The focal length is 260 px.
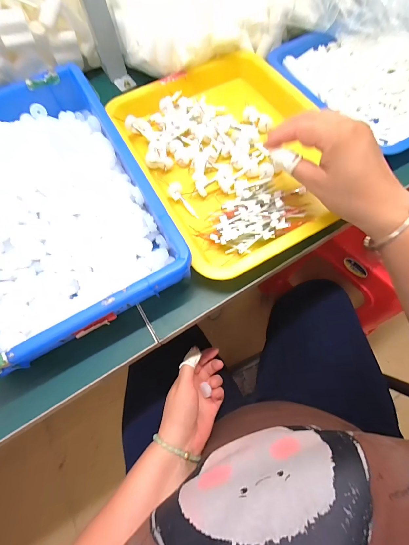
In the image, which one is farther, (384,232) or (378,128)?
(378,128)

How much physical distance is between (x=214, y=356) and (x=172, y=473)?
6.08 inches

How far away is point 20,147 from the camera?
1.076ft

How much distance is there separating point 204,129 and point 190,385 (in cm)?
35.1

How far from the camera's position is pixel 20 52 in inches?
14.66

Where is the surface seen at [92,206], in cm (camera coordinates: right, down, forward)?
(-13.4, -7.9, 30.7)

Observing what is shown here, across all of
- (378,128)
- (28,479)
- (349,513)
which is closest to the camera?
(349,513)

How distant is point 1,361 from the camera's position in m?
0.217

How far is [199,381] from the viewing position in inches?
15.14

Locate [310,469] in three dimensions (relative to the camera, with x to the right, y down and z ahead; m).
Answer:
(0.092, 0.170, 0.222)

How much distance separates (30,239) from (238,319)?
2.753 feet

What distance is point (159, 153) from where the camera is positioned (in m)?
0.349

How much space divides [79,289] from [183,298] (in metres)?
0.114

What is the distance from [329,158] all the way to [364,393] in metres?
0.418

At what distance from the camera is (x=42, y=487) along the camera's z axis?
2.775 ft

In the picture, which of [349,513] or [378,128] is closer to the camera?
[349,513]

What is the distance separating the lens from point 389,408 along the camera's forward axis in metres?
0.437

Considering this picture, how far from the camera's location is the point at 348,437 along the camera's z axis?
0.254 metres

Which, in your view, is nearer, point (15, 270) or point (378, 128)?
point (15, 270)

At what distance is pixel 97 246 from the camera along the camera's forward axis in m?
0.296

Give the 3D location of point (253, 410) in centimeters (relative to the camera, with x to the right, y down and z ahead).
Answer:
(7.8, 22.0, 40.8)

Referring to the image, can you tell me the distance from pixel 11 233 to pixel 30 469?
97.4 cm

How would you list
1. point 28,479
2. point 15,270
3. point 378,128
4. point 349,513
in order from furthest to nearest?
point 28,479, point 378,128, point 15,270, point 349,513
